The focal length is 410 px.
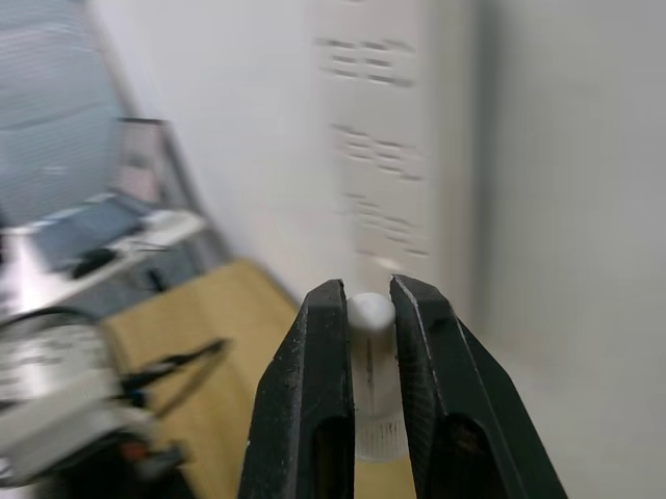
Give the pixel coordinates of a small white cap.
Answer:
(369,311)

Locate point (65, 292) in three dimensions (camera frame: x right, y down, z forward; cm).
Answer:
(-56.4, 9.4, 84.2)

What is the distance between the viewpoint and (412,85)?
6.18 inches

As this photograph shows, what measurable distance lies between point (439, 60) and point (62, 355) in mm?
236

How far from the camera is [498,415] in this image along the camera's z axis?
6.1 cm

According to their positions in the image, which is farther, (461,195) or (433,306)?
(461,195)

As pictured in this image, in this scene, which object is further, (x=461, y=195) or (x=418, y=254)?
(x=418, y=254)

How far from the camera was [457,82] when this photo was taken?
5.78 inches

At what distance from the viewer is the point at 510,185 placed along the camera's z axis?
17.7 centimetres

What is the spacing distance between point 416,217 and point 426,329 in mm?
127

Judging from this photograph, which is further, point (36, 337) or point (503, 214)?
point (36, 337)

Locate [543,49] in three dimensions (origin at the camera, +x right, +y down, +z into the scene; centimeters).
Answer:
(7.3, -6.9, 14.0)

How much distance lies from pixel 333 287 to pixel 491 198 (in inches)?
5.00

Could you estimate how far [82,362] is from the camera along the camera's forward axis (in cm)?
21.6

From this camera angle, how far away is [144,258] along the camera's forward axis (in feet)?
2.909

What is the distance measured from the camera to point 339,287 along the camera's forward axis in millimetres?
89

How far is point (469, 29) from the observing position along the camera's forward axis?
5.52 inches

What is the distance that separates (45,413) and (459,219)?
18.5 cm
